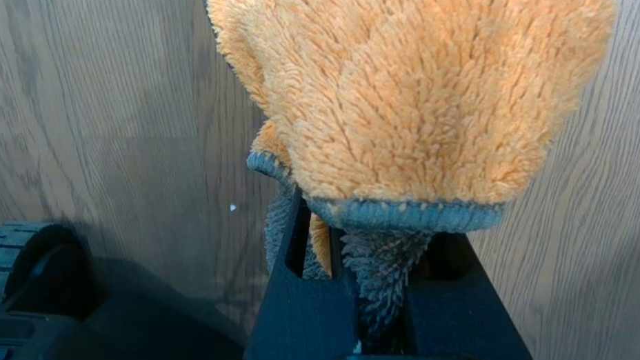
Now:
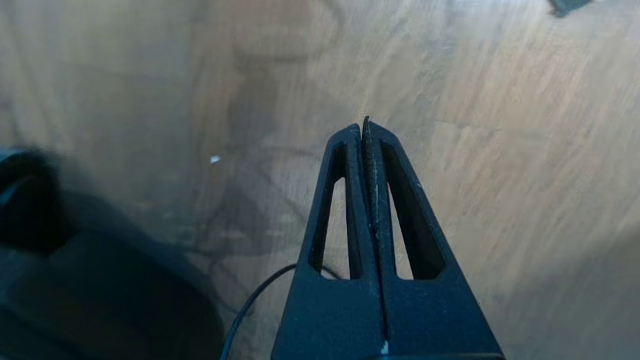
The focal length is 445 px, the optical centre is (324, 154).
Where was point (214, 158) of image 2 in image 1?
[232, 206]
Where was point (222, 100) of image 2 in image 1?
[232, 149]
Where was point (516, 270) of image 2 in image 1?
[549, 280]
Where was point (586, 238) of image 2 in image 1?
[615, 236]
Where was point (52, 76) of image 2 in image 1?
[74, 150]
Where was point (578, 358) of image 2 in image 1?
out of view
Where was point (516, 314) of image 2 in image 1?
[558, 326]
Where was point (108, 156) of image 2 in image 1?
[132, 218]
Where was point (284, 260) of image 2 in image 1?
hidden
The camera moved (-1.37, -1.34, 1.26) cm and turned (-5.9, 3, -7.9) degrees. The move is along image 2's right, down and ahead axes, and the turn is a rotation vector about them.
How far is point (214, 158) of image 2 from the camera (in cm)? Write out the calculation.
In image 1: (232, 206)
Lens distortion: small
With the camera's turn undone = (232, 206) rotated by (5.9, -3, 7.9) degrees = (205, 146)
Parallax in y = 146 - 158 = -12 px
Pixels from centre = 146 - 154 = -8 px
Depth = (focal length * move down - pixels from centre * move ahead) / parallax = (445 * (-1.34) - (-8) * 1.26) / (-12) = (-596.3 - (-10.08)) / (-12) = -586.22 / (-12) = 48.9 cm
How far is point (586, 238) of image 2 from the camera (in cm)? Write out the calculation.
In image 1: (615, 236)
Lens distortion: small
With the camera's turn undone = (615, 236) rotated by (5.9, -3, 7.9) degrees = (568, 223)
Parallax in x = 568 - 586 = -18 px
Pixels from centre = 568 - 324 = 244 px
Depth = (focal length * move right - pixels from centre * move ahead) / parallax = (445 * (-1.37) - 244 * 1.26) / (-18) = (-609.65 - 307.44) / (-18) = -917.09 / (-18) = 50.9 cm
